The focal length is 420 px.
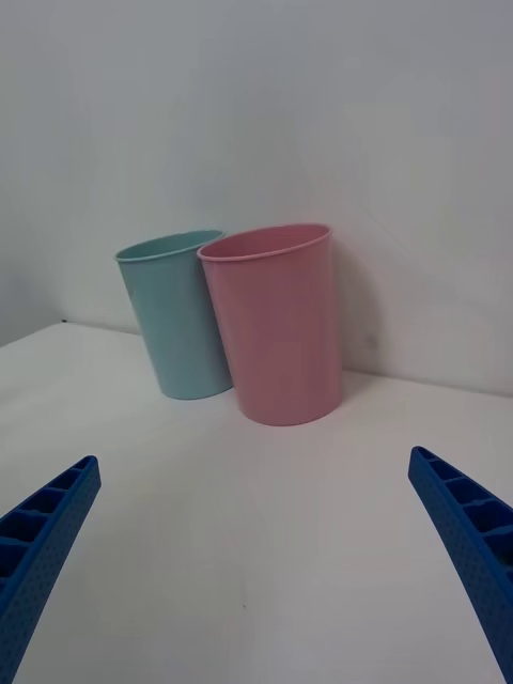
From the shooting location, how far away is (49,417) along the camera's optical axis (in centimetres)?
65.9

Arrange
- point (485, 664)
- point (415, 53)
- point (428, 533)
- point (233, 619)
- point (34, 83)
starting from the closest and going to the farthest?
point (485, 664) < point (233, 619) < point (428, 533) < point (415, 53) < point (34, 83)

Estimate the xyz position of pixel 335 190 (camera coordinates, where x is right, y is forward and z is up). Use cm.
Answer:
(10.4, 52.5, 19.4)

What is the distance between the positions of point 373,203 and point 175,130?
1.080 feet

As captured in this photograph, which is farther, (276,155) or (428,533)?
(276,155)

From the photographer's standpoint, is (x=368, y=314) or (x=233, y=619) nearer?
(x=233, y=619)

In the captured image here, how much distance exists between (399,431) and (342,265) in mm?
227

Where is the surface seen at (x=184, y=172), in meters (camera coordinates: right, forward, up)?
(-0.106, 0.657, 0.271)

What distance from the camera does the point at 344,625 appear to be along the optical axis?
29.8 centimetres

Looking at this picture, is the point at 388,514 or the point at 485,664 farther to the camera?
the point at 388,514

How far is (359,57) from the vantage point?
0.45 metres

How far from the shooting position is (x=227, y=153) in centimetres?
59.5

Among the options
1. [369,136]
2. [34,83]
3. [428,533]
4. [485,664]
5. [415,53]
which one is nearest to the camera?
[485,664]

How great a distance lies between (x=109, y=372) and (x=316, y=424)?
43.2cm

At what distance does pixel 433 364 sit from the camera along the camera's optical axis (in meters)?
0.55

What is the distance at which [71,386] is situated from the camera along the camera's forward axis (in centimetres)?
74.9

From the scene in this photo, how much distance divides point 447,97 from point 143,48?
438mm

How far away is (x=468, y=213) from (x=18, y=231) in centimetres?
103.9

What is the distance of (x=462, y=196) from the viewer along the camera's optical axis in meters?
0.45

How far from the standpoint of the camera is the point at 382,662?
273 mm

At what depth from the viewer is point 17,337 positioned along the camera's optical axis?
1.37 metres

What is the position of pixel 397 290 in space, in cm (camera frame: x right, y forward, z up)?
(18.4, 53.4, 7.0)

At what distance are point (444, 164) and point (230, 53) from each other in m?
0.30
